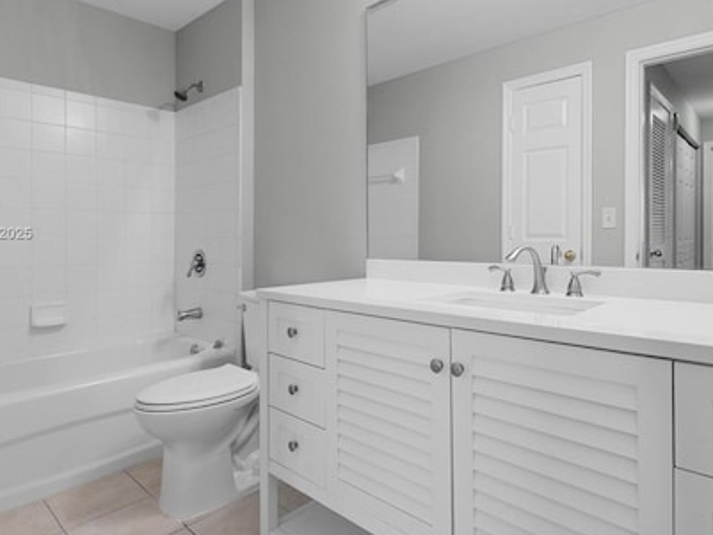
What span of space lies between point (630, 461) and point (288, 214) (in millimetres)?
1818

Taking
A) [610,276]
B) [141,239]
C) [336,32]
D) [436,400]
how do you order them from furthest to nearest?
[141,239]
[336,32]
[610,276]
[436,400]

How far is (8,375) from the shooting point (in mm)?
2481

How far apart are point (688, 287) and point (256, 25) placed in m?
2.30

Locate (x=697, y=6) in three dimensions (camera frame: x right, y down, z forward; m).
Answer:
(0.87, -0.67, 1.15)

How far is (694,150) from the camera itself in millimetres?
1194

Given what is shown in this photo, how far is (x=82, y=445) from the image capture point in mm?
2129

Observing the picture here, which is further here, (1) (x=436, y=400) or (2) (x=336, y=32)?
(2) (x=336, y=32)

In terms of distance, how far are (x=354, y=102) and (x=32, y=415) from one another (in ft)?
5.87

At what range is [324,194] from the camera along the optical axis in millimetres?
2174

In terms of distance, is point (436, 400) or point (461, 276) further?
point (461, 276)

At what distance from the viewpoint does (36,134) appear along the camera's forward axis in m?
2.56

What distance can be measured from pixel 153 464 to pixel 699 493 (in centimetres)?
219

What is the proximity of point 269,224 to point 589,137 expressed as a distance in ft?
5.23

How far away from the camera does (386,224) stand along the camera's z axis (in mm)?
1910

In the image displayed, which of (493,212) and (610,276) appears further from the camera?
(493,212)

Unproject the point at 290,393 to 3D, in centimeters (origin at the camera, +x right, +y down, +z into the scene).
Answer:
(-20, 38, 150)

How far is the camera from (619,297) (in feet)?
4.31

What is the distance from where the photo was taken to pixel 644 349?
0.80m

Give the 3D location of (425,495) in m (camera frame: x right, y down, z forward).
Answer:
(0.16, 0.53, 1.16)

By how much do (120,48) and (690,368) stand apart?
3.15 metres

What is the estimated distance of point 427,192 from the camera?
1.76 m

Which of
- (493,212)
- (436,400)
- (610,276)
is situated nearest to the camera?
(436,400)
